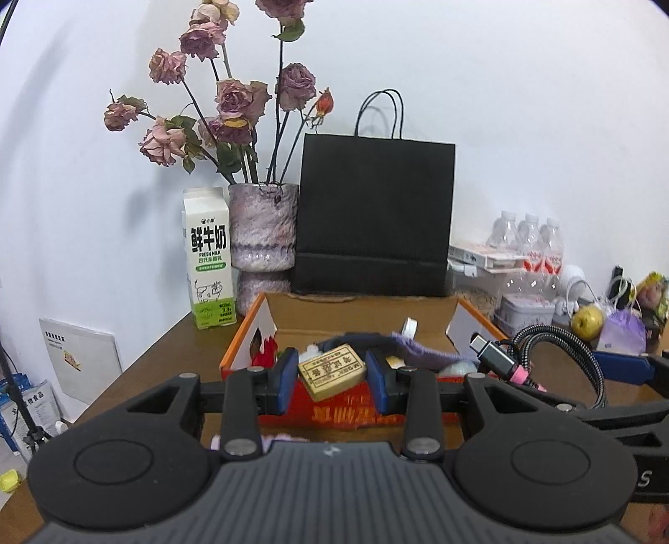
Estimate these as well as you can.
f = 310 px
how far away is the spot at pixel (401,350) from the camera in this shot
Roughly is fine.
About 33 cm.
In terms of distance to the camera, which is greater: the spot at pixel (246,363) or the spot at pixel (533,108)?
The spot at pixel (533,108).
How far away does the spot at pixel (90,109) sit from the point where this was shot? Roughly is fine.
About 54 cm.
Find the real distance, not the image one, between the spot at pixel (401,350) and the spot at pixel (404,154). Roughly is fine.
About 31 cm.
